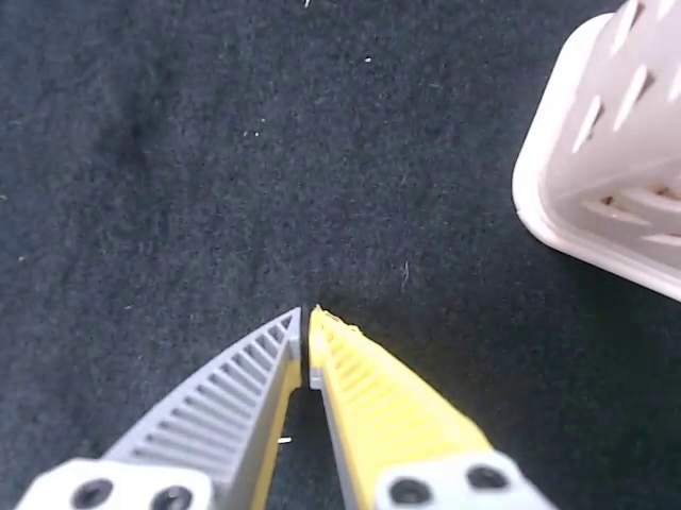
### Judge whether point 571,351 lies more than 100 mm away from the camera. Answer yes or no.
Yes.

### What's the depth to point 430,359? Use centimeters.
14 cm.

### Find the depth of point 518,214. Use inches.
6 in.

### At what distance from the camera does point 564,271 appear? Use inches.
6 in.

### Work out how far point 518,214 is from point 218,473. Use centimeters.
11 cm.

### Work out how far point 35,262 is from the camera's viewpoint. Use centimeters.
13 cm.

